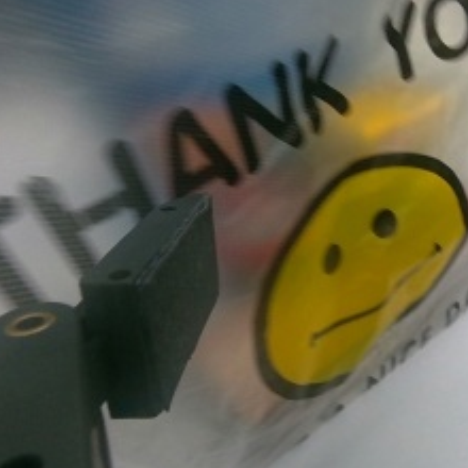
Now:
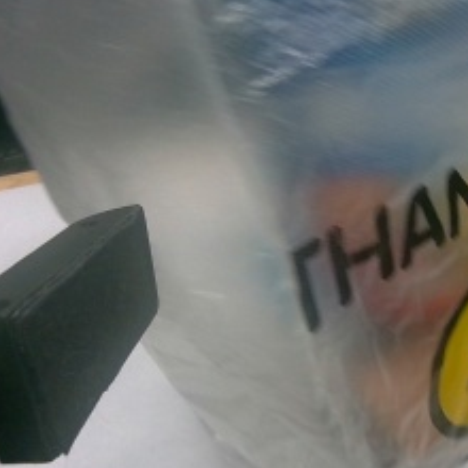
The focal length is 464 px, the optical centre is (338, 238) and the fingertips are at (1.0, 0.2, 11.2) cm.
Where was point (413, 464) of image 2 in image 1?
[251, 437]
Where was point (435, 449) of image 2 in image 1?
[279, 415]
